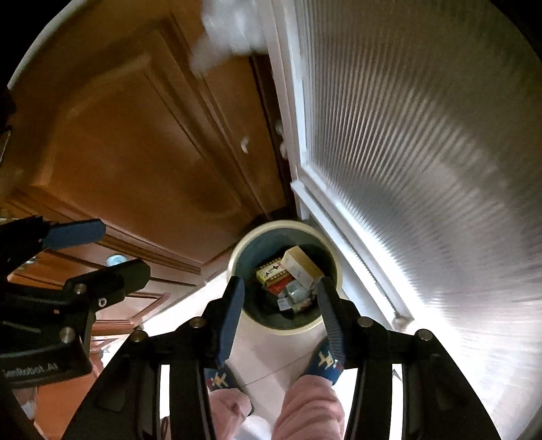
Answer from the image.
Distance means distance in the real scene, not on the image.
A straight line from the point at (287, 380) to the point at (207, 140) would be 64.3cm long.
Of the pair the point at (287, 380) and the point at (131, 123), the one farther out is the point at (287, 380).
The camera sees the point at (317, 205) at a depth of 26.0cm.
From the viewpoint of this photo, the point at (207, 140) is 22.8cm away.
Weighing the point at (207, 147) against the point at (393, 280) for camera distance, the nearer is the point at (393, 280).
